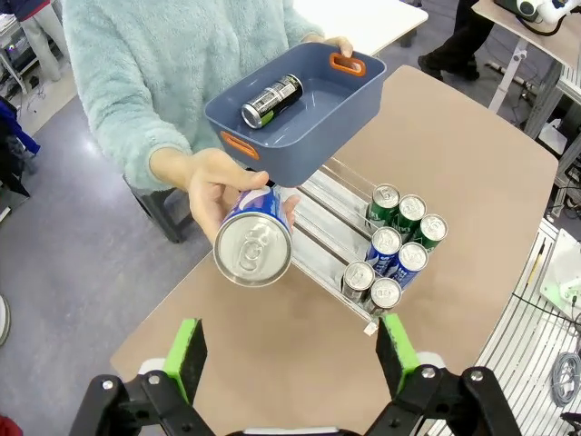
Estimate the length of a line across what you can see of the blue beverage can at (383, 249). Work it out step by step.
Physical span ≈ 4.5 cm
Edges: (371, 243), (394, 256)
Apparent span = √((394 − 371)² + (256 − 243)²) = 26 px
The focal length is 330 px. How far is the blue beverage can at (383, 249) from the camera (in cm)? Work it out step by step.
Distance = focal length × physical span / apparent span = 330 × 4.5 / 26 = 57.1 cm
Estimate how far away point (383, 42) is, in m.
1.022
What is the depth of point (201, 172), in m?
0.323
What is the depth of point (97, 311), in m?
1.556
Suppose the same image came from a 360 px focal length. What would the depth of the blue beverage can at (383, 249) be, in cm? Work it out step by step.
Distance = focal length × physical span / apparent span = 360 × 4.5 / 26 = 62.3 cm
